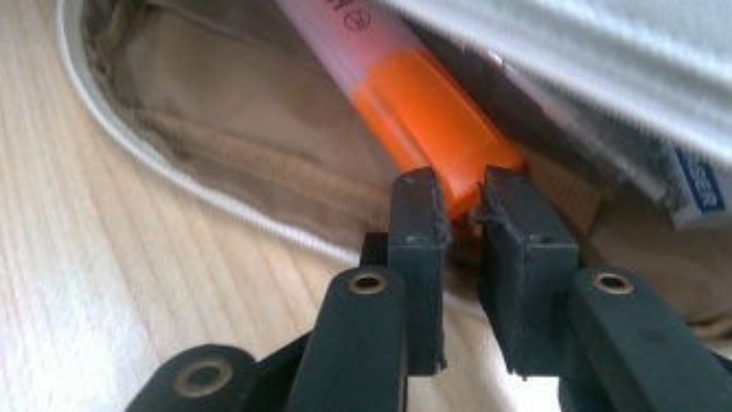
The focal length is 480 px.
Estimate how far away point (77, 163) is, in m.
0.132
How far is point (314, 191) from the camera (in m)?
0.123
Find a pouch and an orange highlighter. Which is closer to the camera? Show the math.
Pouch: pixel (671, 42), depth ≈ 6.9 cm
Orange highlighter: pixel (437, 132), depth ≈ 9.9 cm
Depths: 6.9 < 9.9
Answer: pouch
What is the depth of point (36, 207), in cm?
12.6
